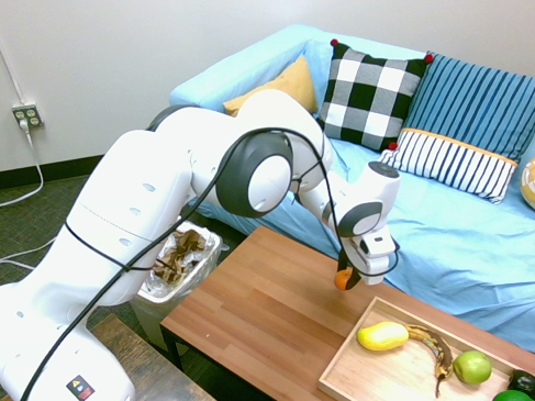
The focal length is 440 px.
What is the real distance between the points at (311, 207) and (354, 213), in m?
0.100
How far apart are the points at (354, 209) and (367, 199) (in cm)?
3.7
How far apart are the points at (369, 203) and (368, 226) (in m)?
0.049
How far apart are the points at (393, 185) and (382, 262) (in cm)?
17.7
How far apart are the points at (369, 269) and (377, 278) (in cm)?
3.3
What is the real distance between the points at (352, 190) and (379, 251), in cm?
15.8
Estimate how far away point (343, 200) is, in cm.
86.6
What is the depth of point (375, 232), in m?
0.963
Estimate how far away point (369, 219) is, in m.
0.868
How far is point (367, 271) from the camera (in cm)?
99.7
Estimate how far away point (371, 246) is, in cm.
95.0
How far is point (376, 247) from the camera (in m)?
0.949
